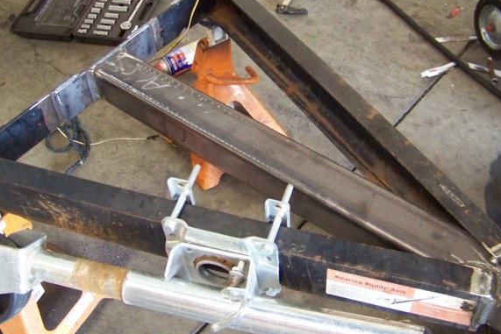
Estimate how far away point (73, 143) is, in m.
1.68
